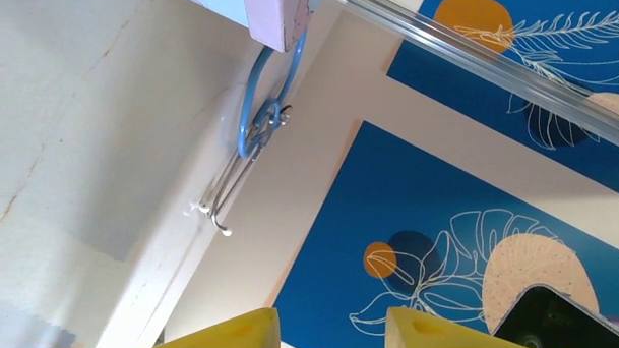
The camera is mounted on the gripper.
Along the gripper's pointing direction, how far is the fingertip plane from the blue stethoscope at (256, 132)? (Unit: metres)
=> 0.42 metres
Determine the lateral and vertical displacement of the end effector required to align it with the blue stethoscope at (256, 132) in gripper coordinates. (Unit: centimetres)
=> left: 9 centimetres and down: 10 centimetres
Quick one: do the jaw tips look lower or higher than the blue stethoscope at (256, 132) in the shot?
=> lower
